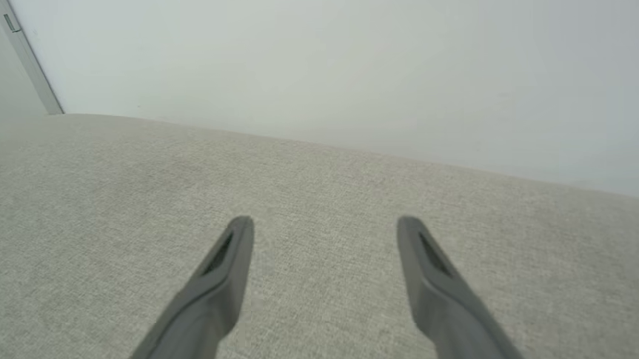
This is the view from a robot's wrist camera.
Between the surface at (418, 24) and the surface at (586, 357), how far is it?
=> 39.2 cm
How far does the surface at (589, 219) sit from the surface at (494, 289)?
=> 11.1 cm
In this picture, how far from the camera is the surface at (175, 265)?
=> 22.4 cm
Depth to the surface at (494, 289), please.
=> 19.2 cm
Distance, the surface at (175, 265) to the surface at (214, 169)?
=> 13.1 cm
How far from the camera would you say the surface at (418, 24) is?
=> 44.3 cm
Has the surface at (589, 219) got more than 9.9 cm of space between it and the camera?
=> Yes
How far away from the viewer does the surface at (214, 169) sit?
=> 33.9 cm
